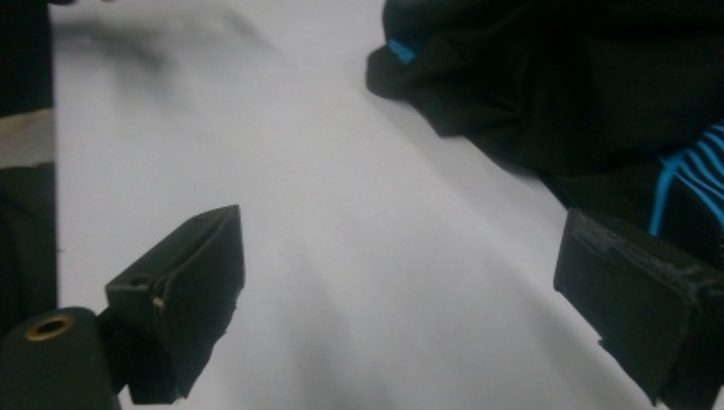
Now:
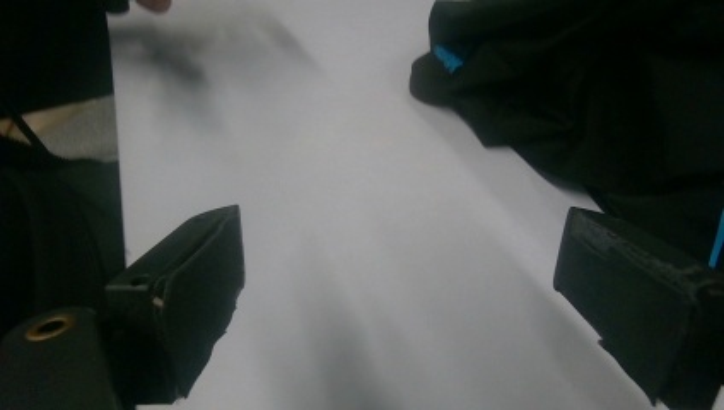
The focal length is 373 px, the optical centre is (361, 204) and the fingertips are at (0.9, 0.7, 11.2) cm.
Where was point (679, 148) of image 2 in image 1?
[617, 126]
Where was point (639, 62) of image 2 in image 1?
[578, 45]
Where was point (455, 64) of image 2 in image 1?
[408, 55]
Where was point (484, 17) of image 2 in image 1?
[433, 8]
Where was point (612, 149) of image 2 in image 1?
[558, 132]
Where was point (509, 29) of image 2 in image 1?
[457, 18]
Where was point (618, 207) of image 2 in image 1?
[567, 188]
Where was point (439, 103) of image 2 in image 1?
[395, 96]
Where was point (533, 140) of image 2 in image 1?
[485, 128]
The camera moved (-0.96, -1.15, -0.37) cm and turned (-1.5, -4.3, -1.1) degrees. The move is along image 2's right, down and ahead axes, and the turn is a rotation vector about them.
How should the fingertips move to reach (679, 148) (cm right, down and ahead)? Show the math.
Same point in image 1: (617, 126)
Lens distortion: small
With the camera's turn undone = (617, 126) rotated by (1.5, 4.3, 1.1) degrees = (664, 116)
Parallax in y = 116 − 148 = -32 px
Pixels from centre = 116 − 204 = -88 px
Depth = (focal length × move down − pixels from centre × move ahead) / parallax = (373 × (-1.15) − (-88) × (-0.37)) / (-32) = (-428.95 − 32.56) / (-32) = -461.51 / (-32) = 14.4 cm
Right of the camera ≈ 12.5 cm
Down from the camera ≈ -2.2 cm
Offset = (right, down, depth) − fingertips = (12.5, -2.2, 14.4) − (0.9, 0.7, 11.2) = (11.6, -2.9, 3.2) cm
Between the fingers? no
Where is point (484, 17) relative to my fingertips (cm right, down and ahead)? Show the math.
Same point in image 1: (433, 8)
Lens distortion: small
With the camera's turn undone = (433, 8) rotated by (1.5, 4.3, 1.1) degrees = (468, -7)
Parallax in y = -7 − 17 = -24 px
Pixels from centre = -7 − 204 = -211 px
Depth = (focal length × move down − pixels from centre × move ahead) / parallax = (373 × (-1.15) − (-211) × (-0.37)) / (-24) = (-428.95 − 78.07) / (-24) = -507.02 / (-24) = 21.1 cm
Right of the camera = (x − centre x) × depth / focal length = (484 − 361) × 21.1 / 373 = 7.0 cm
Down from the camera = (y − centre y) × depth / focal length = (17 − 204) × 21.1 / 373 = -10.6 cm
Offset = (right, down, depth) − fingertips = (7.0, -10.6, 21.1) − (0.9, 0.7, 11.2) = (6.1, -11.3, 9.9) cm
Between the fingers? no
